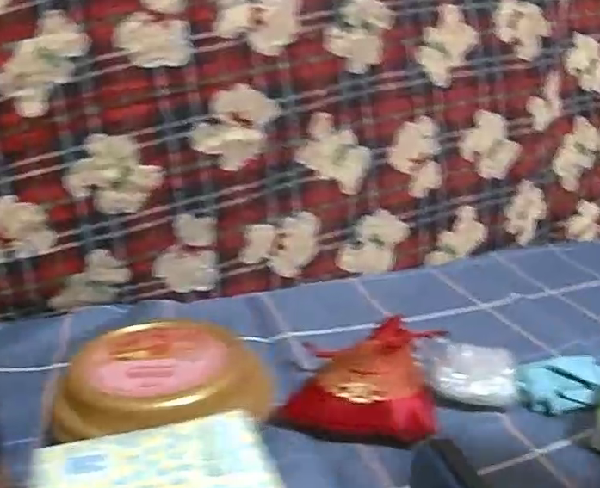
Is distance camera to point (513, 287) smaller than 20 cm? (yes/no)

no

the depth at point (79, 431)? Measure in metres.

about 0.219 m

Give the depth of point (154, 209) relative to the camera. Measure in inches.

about 17.2 in

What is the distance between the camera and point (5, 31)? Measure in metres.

about 0.340 m

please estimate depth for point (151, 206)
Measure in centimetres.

about 43.4 cm

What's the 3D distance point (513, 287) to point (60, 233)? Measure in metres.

about 0.419 m

